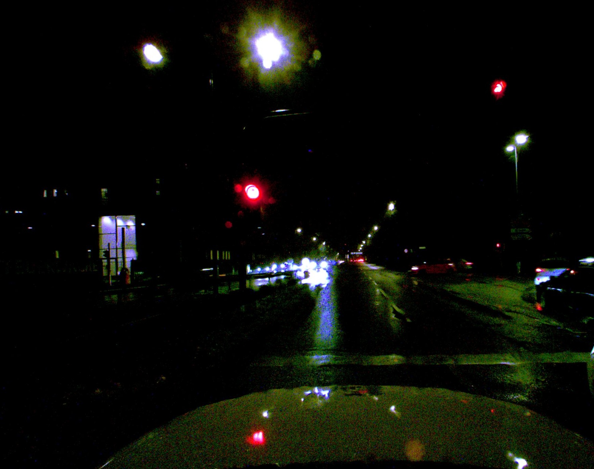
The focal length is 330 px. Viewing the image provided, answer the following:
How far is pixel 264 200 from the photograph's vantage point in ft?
29.9

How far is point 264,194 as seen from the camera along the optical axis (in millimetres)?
9267

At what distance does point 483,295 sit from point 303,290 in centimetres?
762

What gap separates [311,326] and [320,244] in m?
34.7

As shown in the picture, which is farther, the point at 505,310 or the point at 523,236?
the point at 523,236

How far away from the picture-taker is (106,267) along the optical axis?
36.4 meters

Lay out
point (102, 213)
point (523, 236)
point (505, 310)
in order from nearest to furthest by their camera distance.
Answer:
1. point (505, 310)
2. point (523, 236)
3. point (102, 213)

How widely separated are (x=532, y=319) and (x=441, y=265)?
65.0 feet

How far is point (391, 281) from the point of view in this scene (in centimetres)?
2063

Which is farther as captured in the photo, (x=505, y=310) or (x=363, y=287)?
(x=363, y=287)

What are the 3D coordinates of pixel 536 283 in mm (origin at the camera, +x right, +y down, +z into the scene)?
(11084, 2196, 13642)

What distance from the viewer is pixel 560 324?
6504 millimetres

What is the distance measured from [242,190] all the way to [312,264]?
4150 centimetres

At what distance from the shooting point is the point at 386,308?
10.2m

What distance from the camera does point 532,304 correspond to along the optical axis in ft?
30.7

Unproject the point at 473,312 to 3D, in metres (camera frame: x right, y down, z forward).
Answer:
(5.09, 2.18, 8.73)

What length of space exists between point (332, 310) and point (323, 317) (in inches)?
47.3

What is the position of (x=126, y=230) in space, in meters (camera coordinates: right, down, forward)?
(-14.31, -0.22, 31.57)

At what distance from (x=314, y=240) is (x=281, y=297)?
3066cm

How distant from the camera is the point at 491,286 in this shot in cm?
1567

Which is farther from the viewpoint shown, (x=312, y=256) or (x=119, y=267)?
(x=312, y=256)

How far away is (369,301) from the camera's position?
11.8 m

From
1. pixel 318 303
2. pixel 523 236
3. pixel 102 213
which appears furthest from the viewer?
pixel 102 213
